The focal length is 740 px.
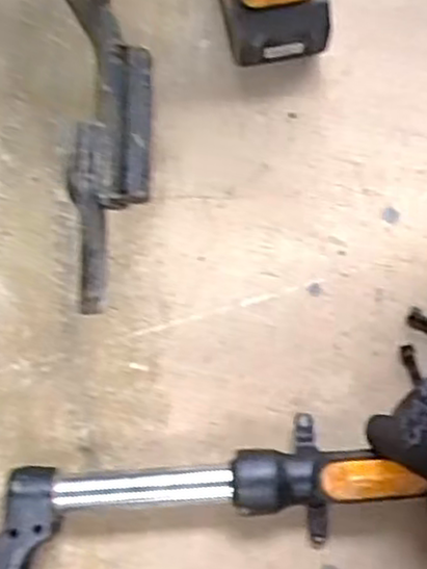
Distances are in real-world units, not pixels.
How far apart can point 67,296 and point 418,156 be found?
11.96 inches

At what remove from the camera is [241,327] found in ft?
1.846

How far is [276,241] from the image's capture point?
0.582 m

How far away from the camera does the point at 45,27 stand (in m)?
0.646

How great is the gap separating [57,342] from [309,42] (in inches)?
12.13

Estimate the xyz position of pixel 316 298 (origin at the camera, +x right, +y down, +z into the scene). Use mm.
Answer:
(79, 10, 570)

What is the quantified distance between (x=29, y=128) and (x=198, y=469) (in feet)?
1.025

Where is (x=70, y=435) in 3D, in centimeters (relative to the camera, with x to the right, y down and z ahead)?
(-10.4, 10.9, 54.2)

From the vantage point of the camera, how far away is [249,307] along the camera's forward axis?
1.862 feet

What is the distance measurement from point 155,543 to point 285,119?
345 millimetres

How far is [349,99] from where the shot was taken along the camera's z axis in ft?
2.014

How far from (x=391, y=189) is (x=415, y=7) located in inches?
6.78

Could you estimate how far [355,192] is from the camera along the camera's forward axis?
1.946ft

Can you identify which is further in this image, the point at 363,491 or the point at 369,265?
the point at 369,265

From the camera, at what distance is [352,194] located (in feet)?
1.947

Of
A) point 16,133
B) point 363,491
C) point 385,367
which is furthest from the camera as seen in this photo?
point 16,133

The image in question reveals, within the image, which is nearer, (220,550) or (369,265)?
(220,550)

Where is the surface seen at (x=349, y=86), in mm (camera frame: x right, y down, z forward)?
(115, -167, 618)

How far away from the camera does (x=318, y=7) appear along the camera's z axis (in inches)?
22.36

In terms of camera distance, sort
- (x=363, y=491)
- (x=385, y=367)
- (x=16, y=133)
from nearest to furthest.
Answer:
1. (x=363, y=491)
2. (x=385, y=367)
3. (x=16, y=133)

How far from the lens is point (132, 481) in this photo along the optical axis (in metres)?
0.503

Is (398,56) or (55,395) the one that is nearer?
(55,395)

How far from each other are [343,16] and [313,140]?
117 millimetres
